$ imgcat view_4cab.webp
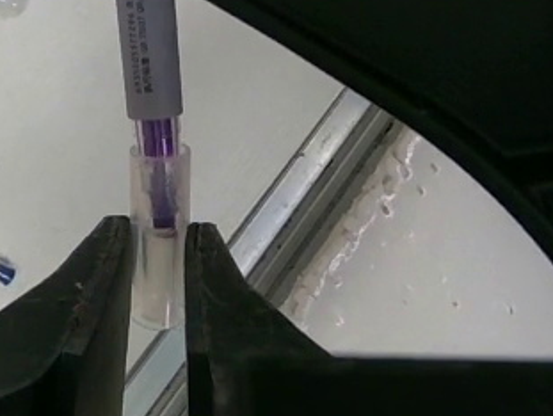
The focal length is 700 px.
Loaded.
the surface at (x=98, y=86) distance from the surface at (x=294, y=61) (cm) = 11.4
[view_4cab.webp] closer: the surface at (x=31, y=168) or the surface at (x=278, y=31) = surface at (x=278, y=31)
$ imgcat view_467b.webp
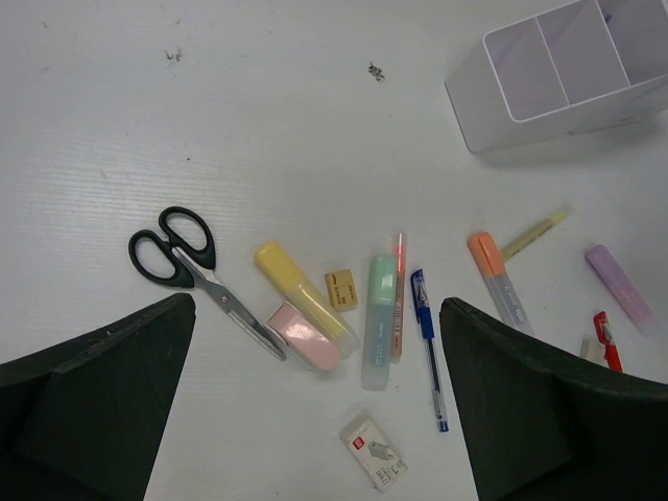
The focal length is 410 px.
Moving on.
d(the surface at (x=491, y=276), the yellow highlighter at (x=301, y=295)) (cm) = 19.4
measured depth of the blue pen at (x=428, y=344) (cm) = 37.9
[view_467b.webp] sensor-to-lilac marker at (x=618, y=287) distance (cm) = 44.4
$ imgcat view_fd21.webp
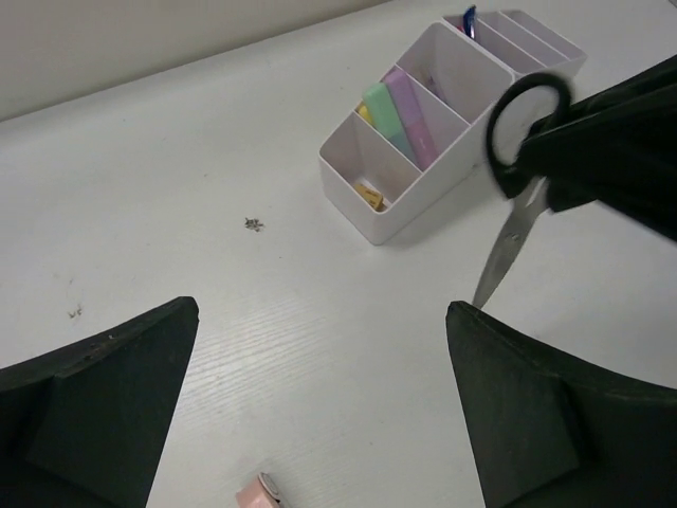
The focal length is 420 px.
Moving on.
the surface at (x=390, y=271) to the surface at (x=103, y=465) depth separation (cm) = 32.4
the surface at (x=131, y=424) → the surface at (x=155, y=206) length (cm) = 39.5
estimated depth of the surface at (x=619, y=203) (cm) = 16.3
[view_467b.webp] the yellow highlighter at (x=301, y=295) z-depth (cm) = 34.3
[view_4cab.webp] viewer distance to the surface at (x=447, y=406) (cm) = 3.5
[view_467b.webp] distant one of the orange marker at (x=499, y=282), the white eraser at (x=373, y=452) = orange marker
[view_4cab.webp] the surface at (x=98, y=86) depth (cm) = 31.2
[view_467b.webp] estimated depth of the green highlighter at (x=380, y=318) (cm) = 35.9
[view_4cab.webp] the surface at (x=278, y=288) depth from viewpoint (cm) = 39.3
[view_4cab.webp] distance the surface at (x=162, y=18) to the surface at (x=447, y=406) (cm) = 10.0
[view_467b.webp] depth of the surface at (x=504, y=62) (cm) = 41.4
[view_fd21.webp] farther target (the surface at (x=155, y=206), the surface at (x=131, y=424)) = surface at (x=155, y=206)
